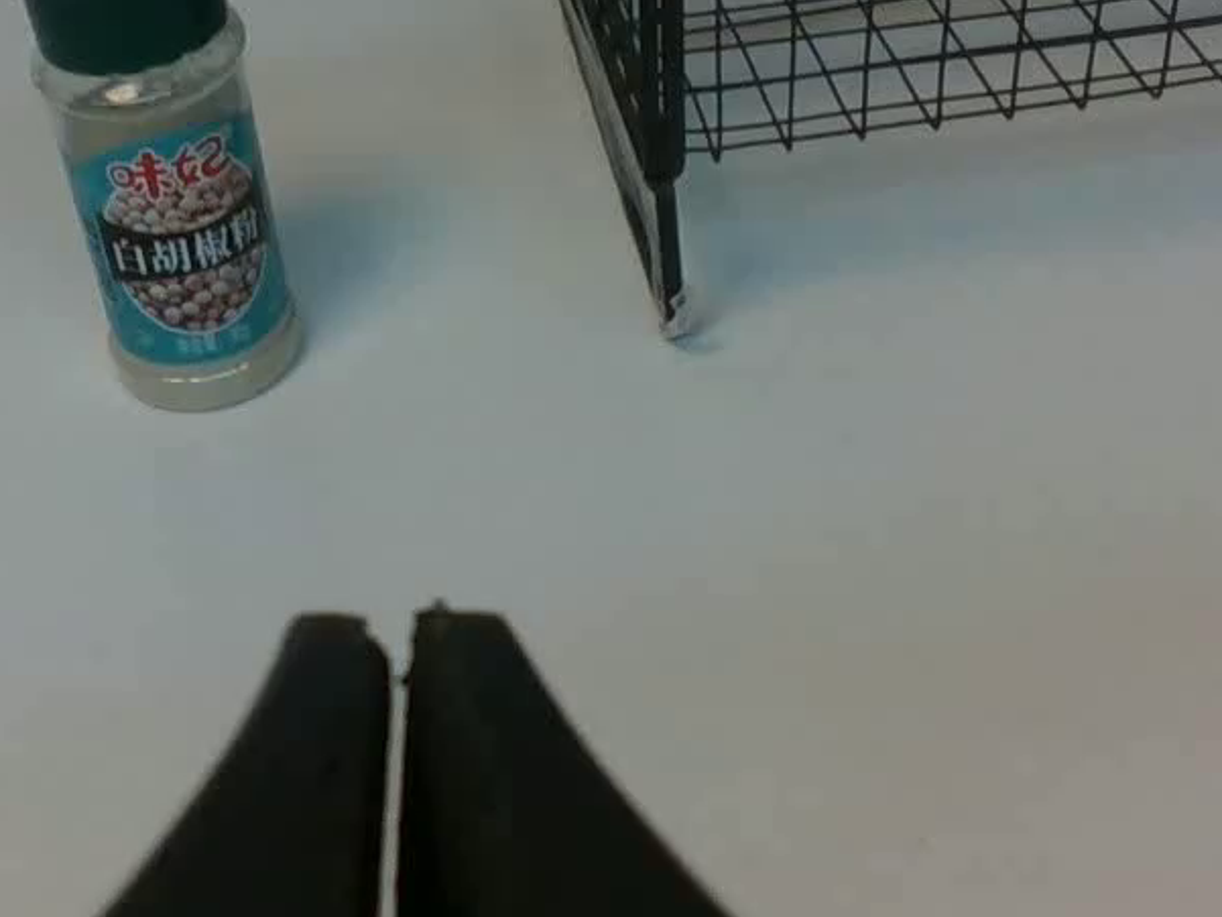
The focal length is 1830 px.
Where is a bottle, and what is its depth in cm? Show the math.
Position in the image: (155, 137)
Edge pixels: (59, 156), (253, 113)
Apparent span = sqrt((253 - 59)**2 + (156 - 113)**2) = 199 px
Physical span ~ 3.6 cm
Depth = focal length * physical span / apparent span = 1830 * 3.6 / 199 = 33.1 cm
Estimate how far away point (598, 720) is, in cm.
29.3
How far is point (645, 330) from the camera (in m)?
0.366
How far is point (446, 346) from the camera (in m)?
0.369
